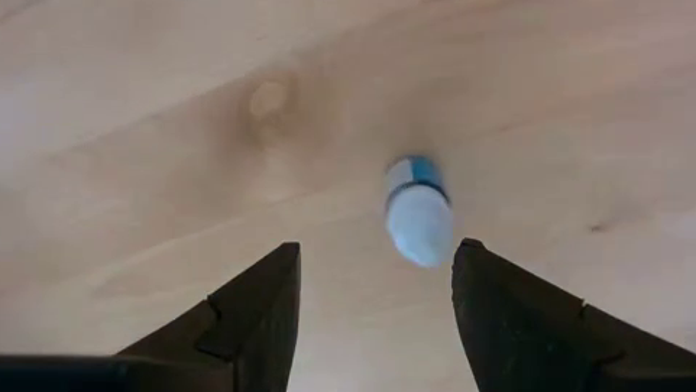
**Depth to the blue bottle at pixel x=417, y=209, please. Roughly is fine. Don't use digits.**
Thirteen centimetres.

**Give me the range from the camera to the spot at pixel x=376, y=287. Roughly is fine. Don't use digits.**
Eighteen centimetres.

**Distance of the spot at pixel x=682, y=196 from the lens? Roughly is fine. Don't use digits.**
Sixteen centimetres.

**Need depth of the spot at pixel x=643, y=300 from the camera. Roughly is fine. Don't use digits.**
Seventeen centimetres.

